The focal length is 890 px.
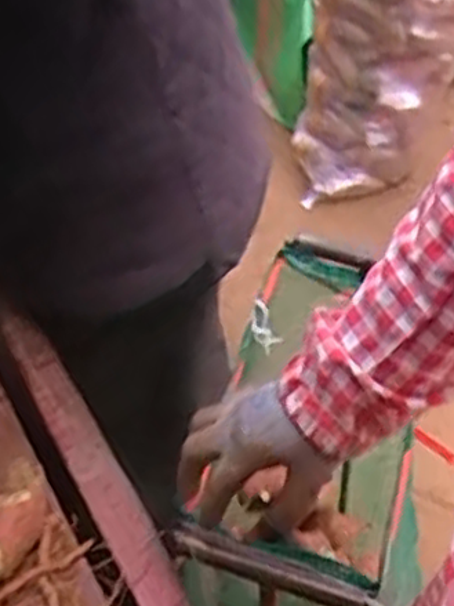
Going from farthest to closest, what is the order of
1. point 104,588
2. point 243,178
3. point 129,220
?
point 243,178, point 129,220, point 104,588

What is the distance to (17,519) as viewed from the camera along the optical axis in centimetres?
65.7

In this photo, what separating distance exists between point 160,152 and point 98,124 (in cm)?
6.6

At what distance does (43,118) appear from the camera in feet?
2.11

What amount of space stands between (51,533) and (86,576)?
0.144 ft

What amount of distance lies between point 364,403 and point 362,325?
0.05 metres

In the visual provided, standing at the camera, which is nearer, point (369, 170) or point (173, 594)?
point (173, 594)

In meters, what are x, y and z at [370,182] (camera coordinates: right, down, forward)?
(0.339, -0.282, 2.110)

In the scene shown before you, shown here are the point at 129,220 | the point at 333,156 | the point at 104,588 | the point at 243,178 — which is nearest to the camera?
the point at 104,588

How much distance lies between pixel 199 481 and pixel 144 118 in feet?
0.91

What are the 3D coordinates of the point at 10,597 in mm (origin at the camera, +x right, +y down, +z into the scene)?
(-157, 214, 648)

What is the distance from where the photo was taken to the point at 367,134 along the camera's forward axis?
1888 millimetres

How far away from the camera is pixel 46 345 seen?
2.792 feet

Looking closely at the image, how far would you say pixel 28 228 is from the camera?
0.73 m

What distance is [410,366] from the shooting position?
56.6 cm

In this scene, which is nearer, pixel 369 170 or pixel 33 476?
pixel 33 476

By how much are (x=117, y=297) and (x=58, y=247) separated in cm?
8.1

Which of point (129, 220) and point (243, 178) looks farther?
point (243, 178)

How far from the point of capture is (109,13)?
61.9 cm

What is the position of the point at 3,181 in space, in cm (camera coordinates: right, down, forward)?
(-16.5, -8.9, 68.0)

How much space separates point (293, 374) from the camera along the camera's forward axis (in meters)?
0.61

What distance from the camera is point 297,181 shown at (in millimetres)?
2157

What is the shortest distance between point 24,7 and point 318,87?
1.39m
